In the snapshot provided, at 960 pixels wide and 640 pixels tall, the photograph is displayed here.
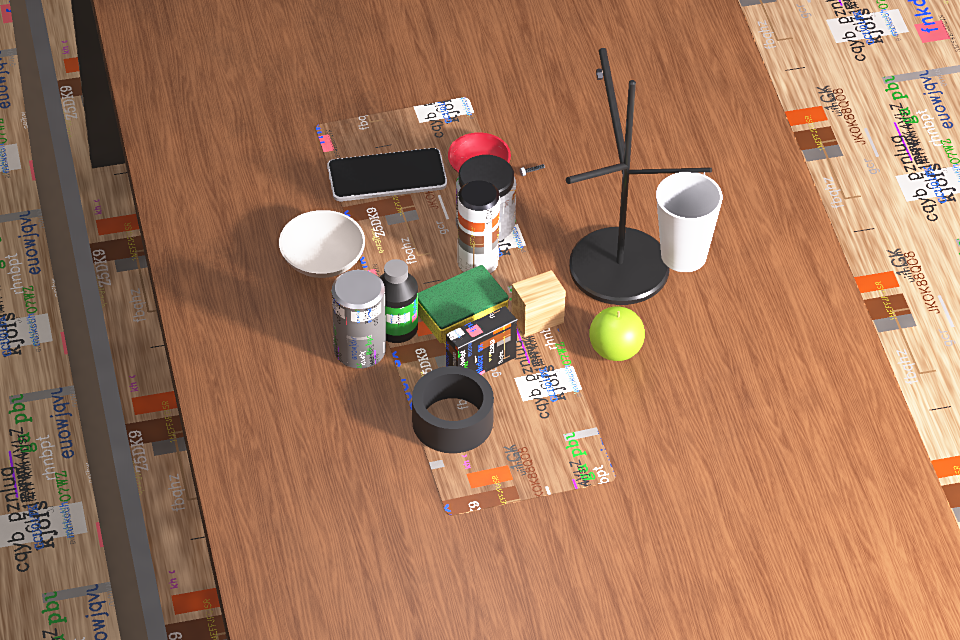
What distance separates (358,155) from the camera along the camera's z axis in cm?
407.5

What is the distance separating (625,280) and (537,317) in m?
0.141

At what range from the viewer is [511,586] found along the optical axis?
3608 millimetres

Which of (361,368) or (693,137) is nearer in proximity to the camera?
(361,368)

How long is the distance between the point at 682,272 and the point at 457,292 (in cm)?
30.4

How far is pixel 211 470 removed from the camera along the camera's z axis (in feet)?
12.198

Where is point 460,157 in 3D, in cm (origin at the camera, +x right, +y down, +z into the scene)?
(-2.6, -21.9, 406.7)

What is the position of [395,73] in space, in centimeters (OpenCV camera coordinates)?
(-11.7, -34.2, 418.2)

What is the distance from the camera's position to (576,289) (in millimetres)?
3922

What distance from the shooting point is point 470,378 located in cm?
375.7

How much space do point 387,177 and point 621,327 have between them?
434mm

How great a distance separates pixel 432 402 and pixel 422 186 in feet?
1.216

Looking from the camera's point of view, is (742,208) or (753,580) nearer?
(753,580)

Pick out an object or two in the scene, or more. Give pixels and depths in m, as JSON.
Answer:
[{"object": "box", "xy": [483, 342], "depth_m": 3.777}, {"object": "bowl", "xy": [322, 243], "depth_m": 3.965}]

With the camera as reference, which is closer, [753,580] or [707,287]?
[753,580]

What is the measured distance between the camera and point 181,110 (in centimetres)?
413.0

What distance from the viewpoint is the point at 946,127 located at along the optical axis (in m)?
5.075

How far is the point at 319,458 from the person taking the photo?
3.733 metres
